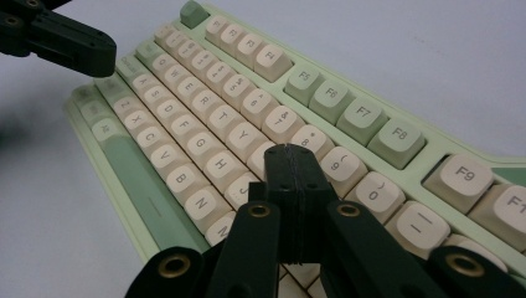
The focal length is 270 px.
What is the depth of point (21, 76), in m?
0.277
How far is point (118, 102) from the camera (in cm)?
17.9
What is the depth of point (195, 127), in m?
0.152
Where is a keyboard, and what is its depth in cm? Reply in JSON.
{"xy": [213, 94], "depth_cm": 16.1}
